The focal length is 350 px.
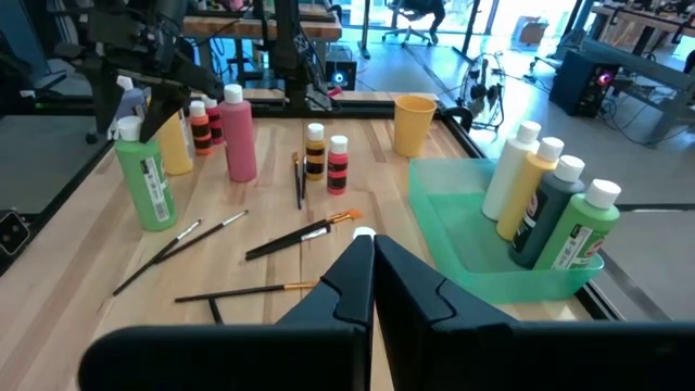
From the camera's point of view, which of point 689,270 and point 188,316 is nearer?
point 188,316

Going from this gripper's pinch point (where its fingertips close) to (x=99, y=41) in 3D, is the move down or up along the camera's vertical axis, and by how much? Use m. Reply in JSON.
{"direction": "up", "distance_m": 0.182}

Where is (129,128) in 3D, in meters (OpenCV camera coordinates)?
(-0.260, -0.077, 0.423)

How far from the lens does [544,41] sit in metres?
4.759

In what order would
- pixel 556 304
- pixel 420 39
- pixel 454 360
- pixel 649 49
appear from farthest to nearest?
1. pixel 420 39
2. pixel 649 49
3. pixel 556 304
4. pixel 454 360

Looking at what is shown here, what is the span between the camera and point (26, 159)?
2.064 m

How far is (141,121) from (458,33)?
5154 mm

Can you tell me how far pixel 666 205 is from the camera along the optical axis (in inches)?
82.44

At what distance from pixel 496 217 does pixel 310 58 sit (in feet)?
1.670

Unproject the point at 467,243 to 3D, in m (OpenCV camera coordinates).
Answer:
(0.186, 0.078, 0.528)

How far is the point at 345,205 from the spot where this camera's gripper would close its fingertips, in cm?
47.4

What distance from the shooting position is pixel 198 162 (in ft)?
2.153

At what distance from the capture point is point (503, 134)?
275.5cm

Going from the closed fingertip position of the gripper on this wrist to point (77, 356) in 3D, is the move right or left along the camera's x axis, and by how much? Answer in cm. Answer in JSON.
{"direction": "left", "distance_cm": 28.0}

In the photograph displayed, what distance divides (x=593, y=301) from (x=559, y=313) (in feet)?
0.147

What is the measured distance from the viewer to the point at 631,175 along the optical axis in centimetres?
237.1

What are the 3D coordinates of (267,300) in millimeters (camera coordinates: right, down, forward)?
(-92, 130, 423)

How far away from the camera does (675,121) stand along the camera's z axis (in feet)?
8.712

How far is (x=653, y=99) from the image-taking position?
9.664ft

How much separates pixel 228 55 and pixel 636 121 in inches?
143.04

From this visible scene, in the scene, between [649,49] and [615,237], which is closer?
[615,237]

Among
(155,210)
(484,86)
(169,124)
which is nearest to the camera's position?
(155,210)

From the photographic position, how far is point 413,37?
488.3 centimetres

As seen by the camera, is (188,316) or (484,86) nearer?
(188,316)

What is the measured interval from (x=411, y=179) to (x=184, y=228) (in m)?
0.360

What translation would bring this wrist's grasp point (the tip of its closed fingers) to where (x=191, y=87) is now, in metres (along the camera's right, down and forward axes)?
(-0.193, -0.144, 0.310)

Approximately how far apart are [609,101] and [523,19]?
208.4 cm
